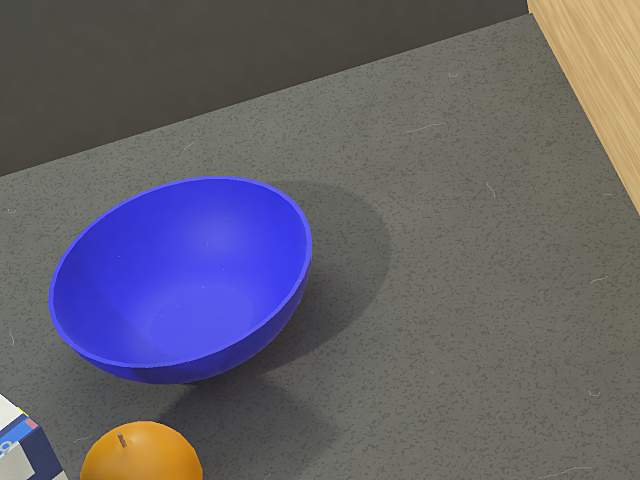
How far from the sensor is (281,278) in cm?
110.2

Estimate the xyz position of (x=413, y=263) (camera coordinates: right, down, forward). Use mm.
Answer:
(58, 15, 1105)

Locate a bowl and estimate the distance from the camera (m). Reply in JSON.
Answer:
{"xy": [183, 279], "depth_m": 1.136}

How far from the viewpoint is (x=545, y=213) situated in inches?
43.75

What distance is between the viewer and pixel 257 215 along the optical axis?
1.123 m

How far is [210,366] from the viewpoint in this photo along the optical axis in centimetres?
102.0

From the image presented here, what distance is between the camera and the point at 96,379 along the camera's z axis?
1.094m

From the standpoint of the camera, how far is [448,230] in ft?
3.676

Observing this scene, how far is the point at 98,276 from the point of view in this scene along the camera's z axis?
1121mm

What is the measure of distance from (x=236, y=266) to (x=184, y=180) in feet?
0.212

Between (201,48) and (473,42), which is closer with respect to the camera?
(473,42)

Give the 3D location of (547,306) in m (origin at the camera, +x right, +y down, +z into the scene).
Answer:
(0.135, 0.040, 1.051)

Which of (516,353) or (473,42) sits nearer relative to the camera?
(516,353)

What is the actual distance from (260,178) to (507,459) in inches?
12.45

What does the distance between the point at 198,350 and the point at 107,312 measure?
6.8 centimetres

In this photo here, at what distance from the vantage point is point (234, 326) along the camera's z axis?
1.095m

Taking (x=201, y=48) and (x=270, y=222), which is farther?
(x=201, y=48)

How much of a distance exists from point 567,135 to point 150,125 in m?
0.391
